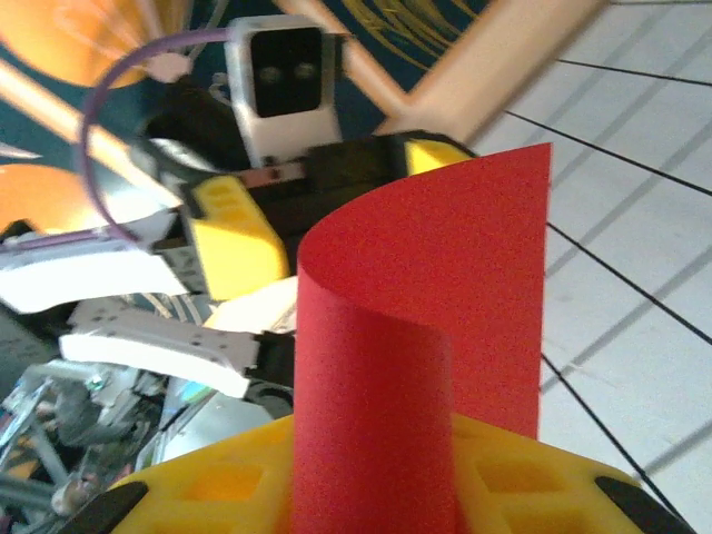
- depth diff the surface at (660, 120) - the surface at (580, 340): 6.3 cm
- depth of the surface at (692, 394): 31.1 cm
- the surface at (684, 189) distance from viewpoint: 39.6 cm
- closer to viewer the surface at (480, 51) vs the surface at (625, 239): The surface at (625, 239)
- measured depth of the surface at (33, 278): 37.9 cm
